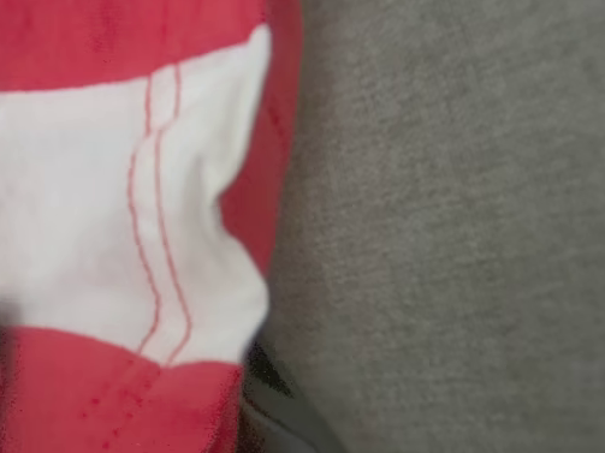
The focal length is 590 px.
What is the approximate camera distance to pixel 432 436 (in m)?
0.089

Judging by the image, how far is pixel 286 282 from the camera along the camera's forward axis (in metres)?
0.100

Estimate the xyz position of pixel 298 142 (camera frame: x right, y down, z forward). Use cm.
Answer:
(-0.1, -1.4, 10.5)

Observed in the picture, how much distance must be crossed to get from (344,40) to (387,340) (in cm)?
5.0

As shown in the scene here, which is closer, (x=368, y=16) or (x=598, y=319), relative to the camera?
(x=598, y=319)

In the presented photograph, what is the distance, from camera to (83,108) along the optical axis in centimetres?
9.4

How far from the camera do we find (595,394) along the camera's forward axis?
85 millimetres

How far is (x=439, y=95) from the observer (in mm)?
99

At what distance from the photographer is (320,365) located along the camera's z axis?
0.095 meters

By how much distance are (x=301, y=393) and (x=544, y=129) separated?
1.92 inches

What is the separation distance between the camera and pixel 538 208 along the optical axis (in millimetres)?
92

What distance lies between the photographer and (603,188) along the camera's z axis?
0.090 metres

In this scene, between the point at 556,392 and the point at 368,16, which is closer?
the point at 556,392

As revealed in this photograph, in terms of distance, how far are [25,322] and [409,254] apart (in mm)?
62

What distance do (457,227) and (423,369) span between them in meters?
0.021

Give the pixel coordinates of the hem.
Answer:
(158, 182)

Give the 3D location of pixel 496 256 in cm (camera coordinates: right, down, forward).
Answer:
(2.5, 0.4, 9.2)
